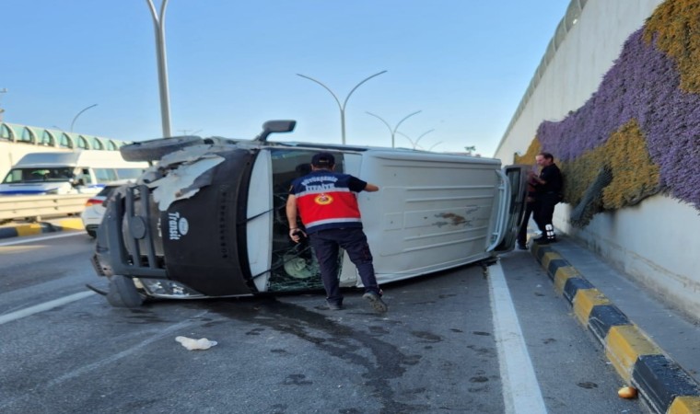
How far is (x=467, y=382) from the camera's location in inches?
128

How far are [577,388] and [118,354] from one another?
3234 mm

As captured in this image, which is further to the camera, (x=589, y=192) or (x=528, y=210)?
(x=528, y=210)

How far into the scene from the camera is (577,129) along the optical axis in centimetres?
840

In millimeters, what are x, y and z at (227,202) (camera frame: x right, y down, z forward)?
(-1137, -38, 4660)

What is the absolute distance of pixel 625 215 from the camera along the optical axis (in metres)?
5.75

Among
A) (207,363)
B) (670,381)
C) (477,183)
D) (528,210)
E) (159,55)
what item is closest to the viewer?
(670,381)

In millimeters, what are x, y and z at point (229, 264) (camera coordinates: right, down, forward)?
(-1126, 539, 4723)

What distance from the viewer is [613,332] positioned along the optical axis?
3617mm

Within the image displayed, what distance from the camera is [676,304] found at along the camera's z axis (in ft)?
14.4

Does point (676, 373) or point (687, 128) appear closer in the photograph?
point (676, 373)

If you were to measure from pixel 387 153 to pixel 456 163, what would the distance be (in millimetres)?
1162

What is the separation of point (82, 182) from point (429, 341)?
15615mm

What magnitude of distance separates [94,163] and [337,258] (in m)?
15.2

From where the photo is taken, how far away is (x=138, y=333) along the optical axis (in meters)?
4.32

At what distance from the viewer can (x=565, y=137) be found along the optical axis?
9.58 m

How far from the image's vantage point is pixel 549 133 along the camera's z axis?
12016 millimetres

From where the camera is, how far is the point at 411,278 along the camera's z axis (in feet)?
19.7

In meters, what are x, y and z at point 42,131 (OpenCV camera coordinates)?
(-21.77, -5.39, 35.72)

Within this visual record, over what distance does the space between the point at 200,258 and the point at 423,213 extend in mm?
2430

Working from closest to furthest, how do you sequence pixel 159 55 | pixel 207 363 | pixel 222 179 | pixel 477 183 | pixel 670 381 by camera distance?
pixel 670 381, pixel 207 363, pixel 222 179, pixel 477 183, pixel 159 55

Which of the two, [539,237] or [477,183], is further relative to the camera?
[539,237]

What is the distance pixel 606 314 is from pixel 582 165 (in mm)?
4067
